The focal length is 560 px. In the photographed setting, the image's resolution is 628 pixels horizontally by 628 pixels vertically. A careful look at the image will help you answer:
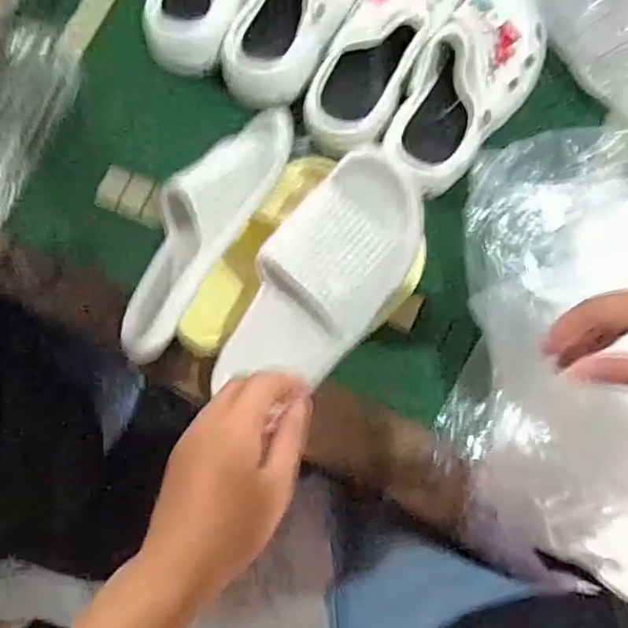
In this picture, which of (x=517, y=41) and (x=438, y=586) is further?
(x=517, y=41)

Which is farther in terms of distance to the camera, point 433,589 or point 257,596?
point 257,596

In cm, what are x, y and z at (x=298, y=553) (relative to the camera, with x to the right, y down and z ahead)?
(-3.1, 47.6, 111.8)

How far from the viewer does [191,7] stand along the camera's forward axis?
2.023 feet

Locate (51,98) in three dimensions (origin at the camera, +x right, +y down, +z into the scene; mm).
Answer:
(-304, -249, 651)

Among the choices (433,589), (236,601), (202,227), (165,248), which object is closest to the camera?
(433,589)

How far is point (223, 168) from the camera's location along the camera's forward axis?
1.760 ft

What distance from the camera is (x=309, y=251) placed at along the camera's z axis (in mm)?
490

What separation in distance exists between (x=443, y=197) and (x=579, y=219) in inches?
5.27

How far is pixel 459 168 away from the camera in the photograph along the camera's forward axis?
0.58 meters

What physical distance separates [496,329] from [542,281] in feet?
0.22

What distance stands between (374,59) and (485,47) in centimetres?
11.3

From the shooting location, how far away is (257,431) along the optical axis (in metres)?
0.30

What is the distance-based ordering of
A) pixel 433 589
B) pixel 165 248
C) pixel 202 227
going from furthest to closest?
1. pixel 165 248
2. pixel 202 227
3. pixel 433 589

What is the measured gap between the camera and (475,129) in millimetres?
570

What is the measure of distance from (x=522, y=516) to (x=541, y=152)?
34.8 cm

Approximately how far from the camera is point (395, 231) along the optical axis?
1.672 feet

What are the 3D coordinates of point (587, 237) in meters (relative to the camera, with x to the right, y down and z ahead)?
(0.271, -0.076, 0.557)

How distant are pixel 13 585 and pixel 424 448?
0.54 m

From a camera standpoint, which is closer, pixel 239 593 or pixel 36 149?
pixel 36 149

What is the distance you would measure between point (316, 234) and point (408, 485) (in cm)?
28.2

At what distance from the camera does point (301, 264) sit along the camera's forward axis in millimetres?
488

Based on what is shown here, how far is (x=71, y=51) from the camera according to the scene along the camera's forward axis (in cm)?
67.0
